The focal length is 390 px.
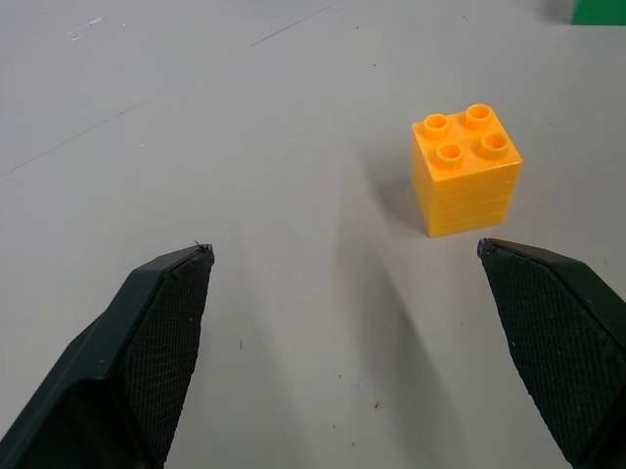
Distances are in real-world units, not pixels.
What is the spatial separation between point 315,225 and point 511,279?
0.09 meters

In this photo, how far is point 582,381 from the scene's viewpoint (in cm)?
6.3

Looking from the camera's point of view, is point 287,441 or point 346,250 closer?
point 287,441

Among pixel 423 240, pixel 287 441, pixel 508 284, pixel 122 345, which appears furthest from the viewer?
pixel 423 240

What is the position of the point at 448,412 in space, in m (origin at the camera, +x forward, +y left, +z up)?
(0.114, -0.040, -0.053)

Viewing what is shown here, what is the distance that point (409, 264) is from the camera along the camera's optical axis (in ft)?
0.48

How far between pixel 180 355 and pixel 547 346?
7.1 cm

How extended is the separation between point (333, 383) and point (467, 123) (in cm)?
10.2

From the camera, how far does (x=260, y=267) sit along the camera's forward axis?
15.9cm

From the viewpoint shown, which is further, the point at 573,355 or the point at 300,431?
the point at 300,431

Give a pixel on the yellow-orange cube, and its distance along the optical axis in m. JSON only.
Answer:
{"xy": [466, 167], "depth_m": 0.130}

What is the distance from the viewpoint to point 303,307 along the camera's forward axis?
14.5 centimetres

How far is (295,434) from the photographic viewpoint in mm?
120

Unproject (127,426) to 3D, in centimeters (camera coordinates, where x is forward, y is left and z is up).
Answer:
(5.9, 2.9, -3.0)

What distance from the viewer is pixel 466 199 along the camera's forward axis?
5.43 inches

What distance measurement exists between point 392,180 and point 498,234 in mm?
49

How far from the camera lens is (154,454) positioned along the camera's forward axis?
0.06 meters

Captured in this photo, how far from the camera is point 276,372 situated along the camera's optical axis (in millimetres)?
132
